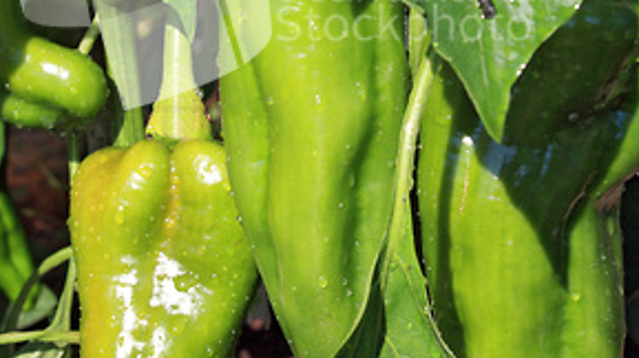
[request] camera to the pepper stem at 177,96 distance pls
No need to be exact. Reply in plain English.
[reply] About 457 mm from the camera.
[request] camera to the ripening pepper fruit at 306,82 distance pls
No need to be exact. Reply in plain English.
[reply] About 397 mm from the camera.
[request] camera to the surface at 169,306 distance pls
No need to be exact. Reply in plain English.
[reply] About 445 mm from the camera.
